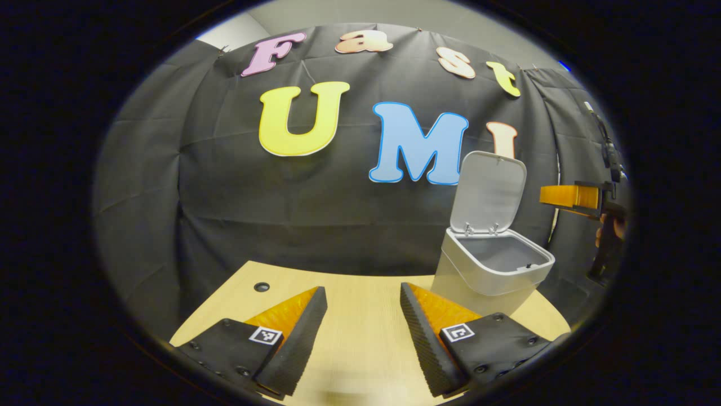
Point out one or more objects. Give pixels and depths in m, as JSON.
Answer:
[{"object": "light wooden table", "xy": [349, 344], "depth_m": 0.311}, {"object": "grey desktop bin", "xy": [484, 270], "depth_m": 0.208}]

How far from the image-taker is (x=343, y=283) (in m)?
0.578

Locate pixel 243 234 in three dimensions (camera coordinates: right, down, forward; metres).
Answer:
(-0.484, 0.129, 0.637)

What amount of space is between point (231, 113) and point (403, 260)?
3.404ft

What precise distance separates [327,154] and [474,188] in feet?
1.567

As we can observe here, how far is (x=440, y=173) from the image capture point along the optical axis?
2.042 feet

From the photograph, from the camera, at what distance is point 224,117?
52.9 centimetres

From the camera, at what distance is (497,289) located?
190 millimetres

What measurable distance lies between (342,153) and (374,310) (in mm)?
588

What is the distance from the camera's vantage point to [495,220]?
370mm

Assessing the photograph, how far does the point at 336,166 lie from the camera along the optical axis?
0.611 meters

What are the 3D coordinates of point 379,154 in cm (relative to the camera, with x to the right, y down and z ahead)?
(7.3, -21.1, 60.5)

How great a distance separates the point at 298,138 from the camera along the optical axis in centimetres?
57.9

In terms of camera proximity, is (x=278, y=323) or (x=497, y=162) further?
(x=497, y=162)

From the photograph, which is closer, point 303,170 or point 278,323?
point 278,323

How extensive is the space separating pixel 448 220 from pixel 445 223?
2.0 centimetres

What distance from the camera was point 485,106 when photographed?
573mm

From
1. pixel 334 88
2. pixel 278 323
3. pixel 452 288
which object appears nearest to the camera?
pixel 278 323
